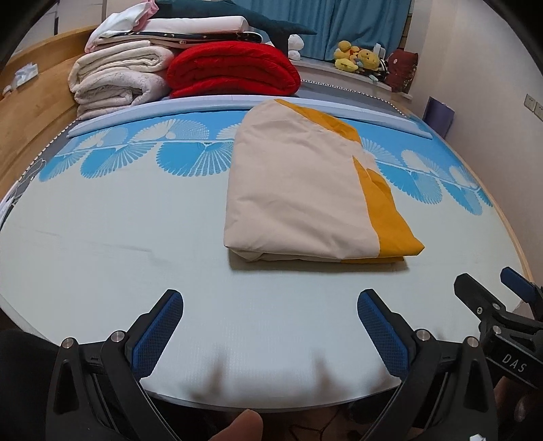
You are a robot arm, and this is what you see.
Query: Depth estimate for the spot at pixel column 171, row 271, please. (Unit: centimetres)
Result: Approximately 26.4 centimetres.
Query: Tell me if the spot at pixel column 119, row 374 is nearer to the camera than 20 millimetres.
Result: No.
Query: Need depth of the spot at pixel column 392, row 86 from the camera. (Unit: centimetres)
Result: Roughly 104.7 centimetres from the viewpoint.
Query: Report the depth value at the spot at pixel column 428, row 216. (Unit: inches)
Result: The camera is 16.1 inches from the spot at pixel column 428, row 216.
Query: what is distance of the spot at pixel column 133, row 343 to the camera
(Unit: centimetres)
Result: Estimated at 6.4 centimetres.
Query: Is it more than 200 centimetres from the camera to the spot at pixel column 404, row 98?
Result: No.
